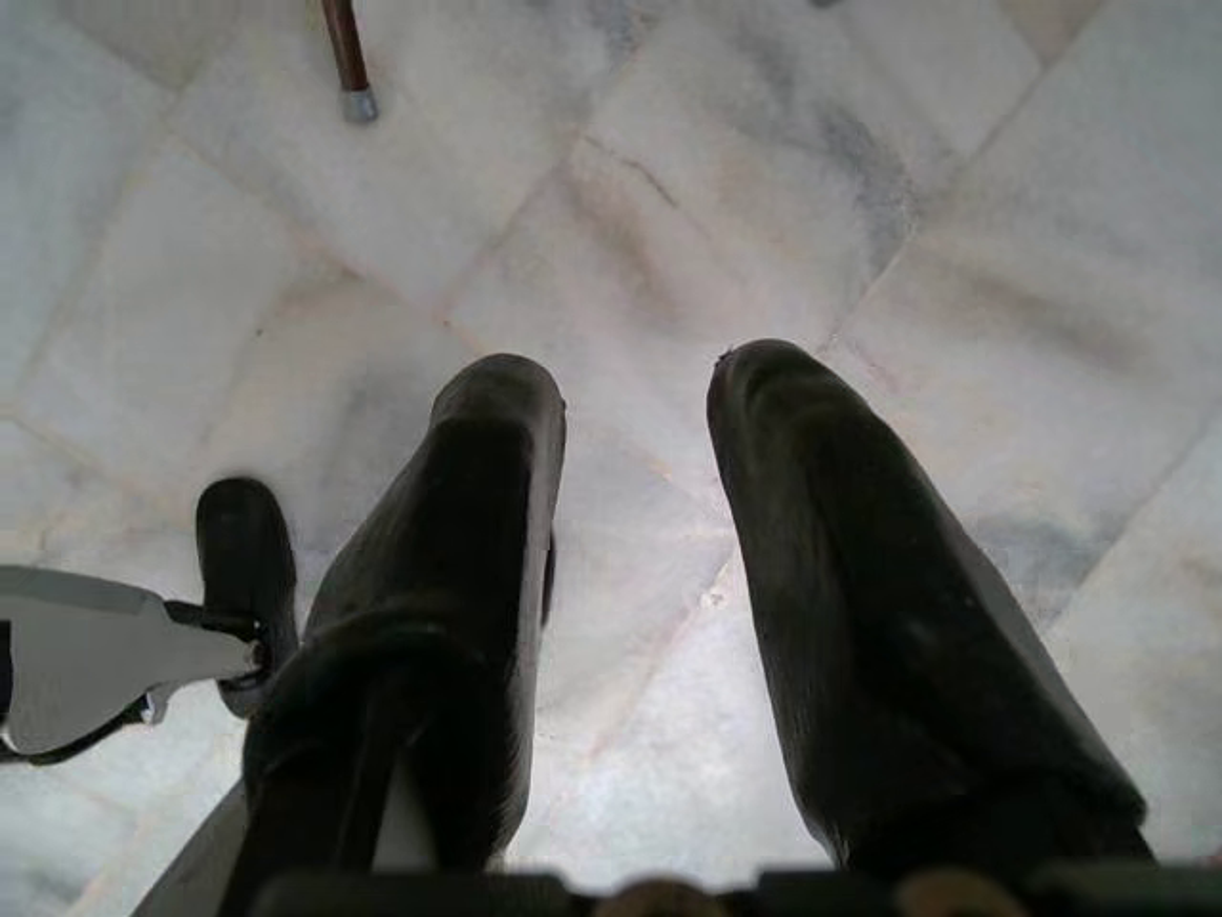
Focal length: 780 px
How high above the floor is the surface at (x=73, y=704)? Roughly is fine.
It's 10 in up.

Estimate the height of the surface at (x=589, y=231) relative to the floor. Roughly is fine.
Its height is 0 in.

